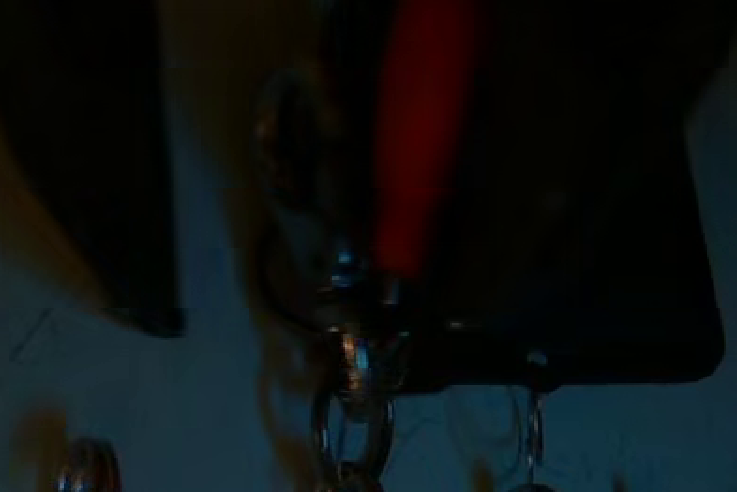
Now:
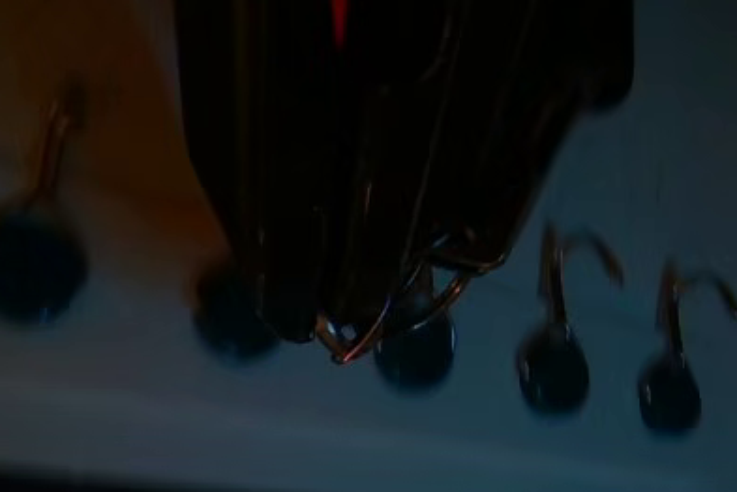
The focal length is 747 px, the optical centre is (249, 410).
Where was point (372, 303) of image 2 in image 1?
on the gripper
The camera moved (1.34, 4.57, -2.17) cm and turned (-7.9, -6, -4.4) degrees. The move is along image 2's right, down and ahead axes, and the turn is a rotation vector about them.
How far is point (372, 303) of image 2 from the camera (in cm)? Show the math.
Same point in image 1: it moves with the camera, so can't triangulate
Depth by eye ≈ 8.8 cm
